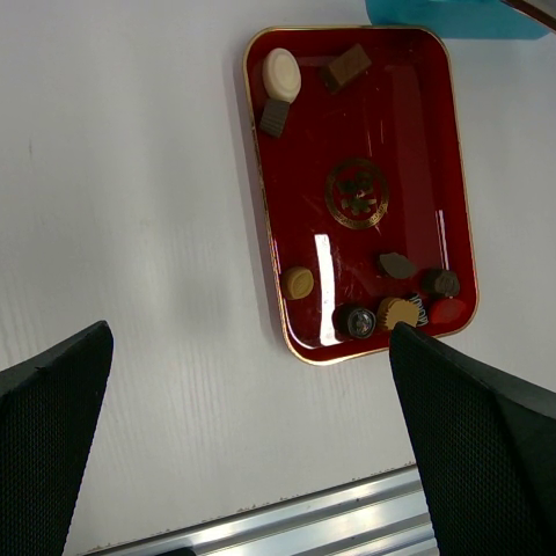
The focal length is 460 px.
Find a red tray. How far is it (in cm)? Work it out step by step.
Location: (389, 126)
Edges: (341, 28), (382, 348)
Size in the image = sqrt((382 - 341)^2 + (348 - 28)^2) = 323 px
Real size ≈ 23.7 cm
Distance from the camera = focal length * real size / size in the image = 460 * 23.7 / 323 = 33.8 cm
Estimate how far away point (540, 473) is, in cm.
7.3
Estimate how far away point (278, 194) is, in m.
0.33
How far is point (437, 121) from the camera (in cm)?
36.2
